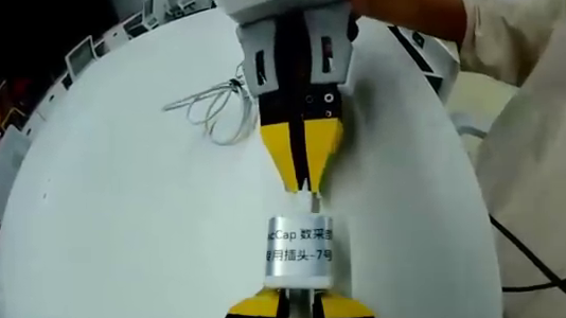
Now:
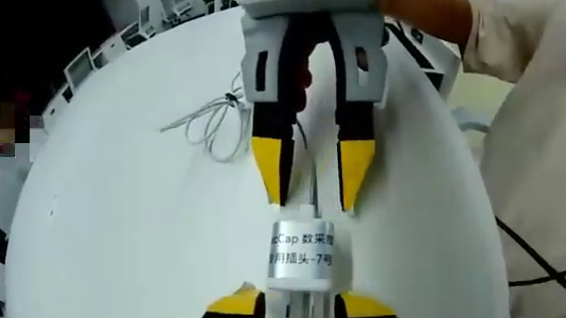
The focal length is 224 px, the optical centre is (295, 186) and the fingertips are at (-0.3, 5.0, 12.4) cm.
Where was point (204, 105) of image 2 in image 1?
[207, 88]
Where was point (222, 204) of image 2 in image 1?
[222, 186]
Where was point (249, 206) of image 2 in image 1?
[251, 193]
